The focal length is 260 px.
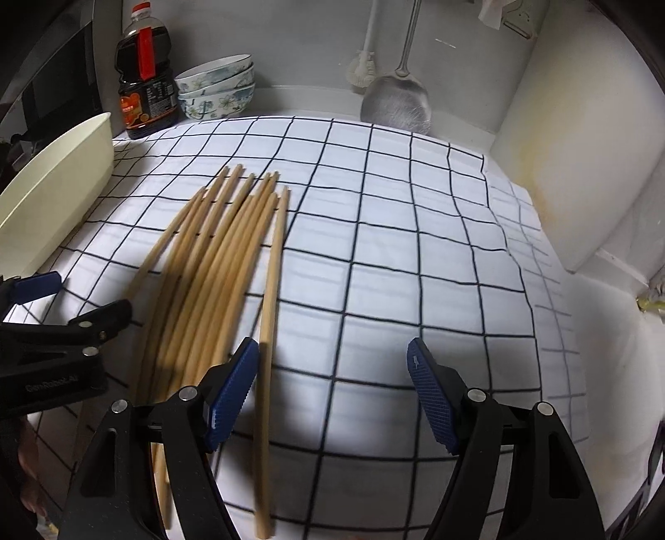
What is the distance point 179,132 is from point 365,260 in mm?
308

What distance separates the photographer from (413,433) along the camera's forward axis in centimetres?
10.9

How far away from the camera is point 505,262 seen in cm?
17.9

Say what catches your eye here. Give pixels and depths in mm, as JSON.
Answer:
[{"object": "checked cloth", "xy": [415, 258], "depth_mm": 176}, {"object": "loose chopsticks", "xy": [216, 265], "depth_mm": 151}]

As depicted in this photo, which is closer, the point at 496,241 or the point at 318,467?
the point at 318,467

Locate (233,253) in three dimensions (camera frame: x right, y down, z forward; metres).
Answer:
(-0.066, -0.020, 0.159)

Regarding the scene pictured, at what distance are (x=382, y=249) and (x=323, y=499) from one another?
0.158 meters

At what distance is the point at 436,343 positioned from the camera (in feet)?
0.459

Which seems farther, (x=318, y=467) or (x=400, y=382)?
(x=400, y=382)

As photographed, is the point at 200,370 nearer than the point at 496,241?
Yes

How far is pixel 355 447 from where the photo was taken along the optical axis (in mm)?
104

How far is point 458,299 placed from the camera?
0.521 ft

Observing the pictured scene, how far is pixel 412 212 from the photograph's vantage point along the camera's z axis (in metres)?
0.204

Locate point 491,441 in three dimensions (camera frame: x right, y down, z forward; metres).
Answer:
(0.044, 0.044, 0.051)

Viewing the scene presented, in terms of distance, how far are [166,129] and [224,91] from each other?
11.0 cm

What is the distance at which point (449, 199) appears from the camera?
22.9 cm

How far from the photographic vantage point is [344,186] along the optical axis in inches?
8.54

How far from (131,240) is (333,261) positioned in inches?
6.62
